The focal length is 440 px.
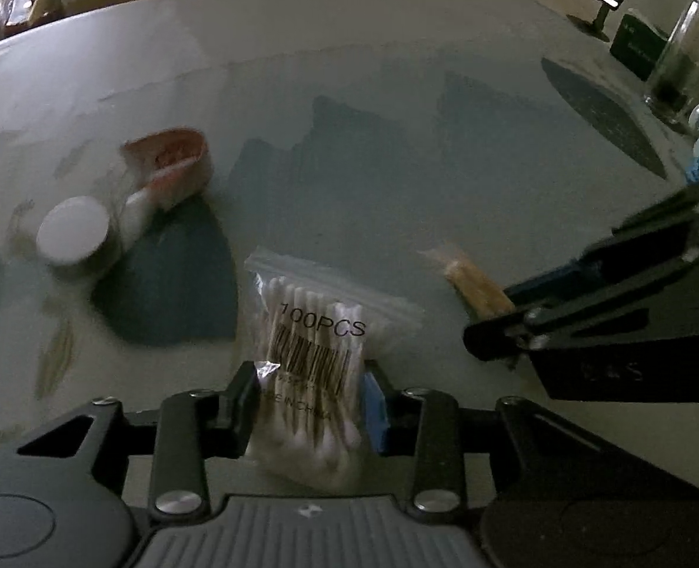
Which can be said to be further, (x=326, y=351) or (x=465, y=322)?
(x=465, y=322)

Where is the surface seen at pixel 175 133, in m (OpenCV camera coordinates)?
(-0.086, -0.075, 0.199)

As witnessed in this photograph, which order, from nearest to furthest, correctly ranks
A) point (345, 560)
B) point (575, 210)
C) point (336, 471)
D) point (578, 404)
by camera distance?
point (345, 560) → point (336, 471) → point (578, 404) → point (575, 210)

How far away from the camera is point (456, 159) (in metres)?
0.276

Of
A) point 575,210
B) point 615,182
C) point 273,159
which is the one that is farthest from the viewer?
point 615,182

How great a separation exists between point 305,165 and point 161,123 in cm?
9.8

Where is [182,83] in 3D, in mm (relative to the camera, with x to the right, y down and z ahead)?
(-116, -142, 273)

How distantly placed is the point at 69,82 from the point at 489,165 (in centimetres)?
31.7

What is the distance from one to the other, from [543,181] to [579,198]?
3.1cm

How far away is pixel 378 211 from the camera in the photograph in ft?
0.778

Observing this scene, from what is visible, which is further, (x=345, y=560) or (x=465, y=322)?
(x=465, y=322)

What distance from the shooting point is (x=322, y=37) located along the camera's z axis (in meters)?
0.340

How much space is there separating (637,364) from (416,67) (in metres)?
0.318

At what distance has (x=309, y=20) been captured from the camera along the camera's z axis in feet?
1.168

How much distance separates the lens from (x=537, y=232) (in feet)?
0.834

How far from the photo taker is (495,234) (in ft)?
0.803

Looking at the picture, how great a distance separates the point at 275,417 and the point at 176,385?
0.159ft

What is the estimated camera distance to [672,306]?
0.089 metres

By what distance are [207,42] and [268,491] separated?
332 millimetres

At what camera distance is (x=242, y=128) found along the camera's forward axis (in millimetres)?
256

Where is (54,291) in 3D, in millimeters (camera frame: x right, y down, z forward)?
(-139, 5, 175)

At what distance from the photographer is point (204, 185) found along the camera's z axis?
0.219 metres
